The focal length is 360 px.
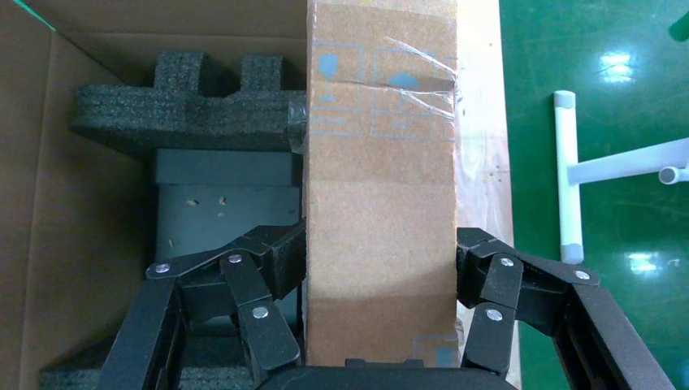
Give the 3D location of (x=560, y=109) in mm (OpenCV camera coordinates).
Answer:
(303, -127, 499)

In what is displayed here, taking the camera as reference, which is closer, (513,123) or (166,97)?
(166,97)

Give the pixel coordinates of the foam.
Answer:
(187,114)

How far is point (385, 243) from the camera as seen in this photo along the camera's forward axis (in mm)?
119

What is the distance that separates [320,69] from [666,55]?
2.128ft

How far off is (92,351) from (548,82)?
2.094 ft

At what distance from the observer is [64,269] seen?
30.2 centimetres

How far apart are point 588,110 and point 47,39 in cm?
62.5

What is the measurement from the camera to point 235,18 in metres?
0.269

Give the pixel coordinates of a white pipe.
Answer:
[573,171]

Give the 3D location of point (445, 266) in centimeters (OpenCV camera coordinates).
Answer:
(3.4, 2.3, 12.1)

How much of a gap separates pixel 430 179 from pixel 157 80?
277 millimetres

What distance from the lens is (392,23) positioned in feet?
0.392

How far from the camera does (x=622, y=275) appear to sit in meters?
0.510

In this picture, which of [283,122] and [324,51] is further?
[283,122]

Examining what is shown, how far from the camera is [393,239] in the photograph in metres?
0.119

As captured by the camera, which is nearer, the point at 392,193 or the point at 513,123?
the point at 392,193

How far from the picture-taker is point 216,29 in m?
0.282

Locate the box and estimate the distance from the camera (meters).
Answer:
(380, 162), 0.119 meters

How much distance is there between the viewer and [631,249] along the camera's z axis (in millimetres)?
512
